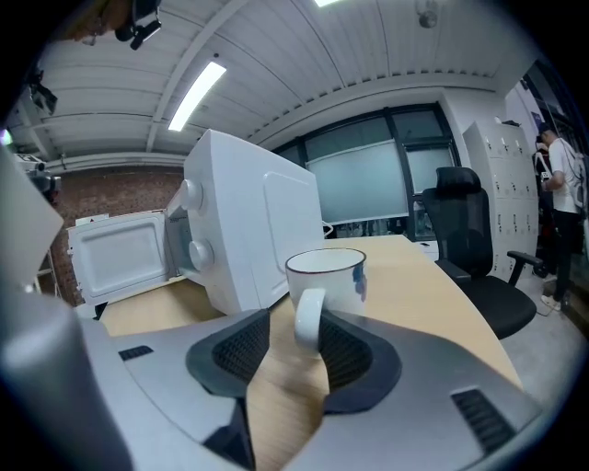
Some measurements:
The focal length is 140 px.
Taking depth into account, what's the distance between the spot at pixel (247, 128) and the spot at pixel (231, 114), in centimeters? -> ~50.4 centimeters
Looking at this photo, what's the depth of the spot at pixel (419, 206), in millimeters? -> ~1715 millimeters
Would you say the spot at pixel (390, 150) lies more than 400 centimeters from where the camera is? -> no
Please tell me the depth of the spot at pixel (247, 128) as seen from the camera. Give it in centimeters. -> ~229.4 centimeters
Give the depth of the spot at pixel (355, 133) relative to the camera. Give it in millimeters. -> ~2023 millimeters
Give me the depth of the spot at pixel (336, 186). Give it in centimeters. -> ~239.4 centimeters
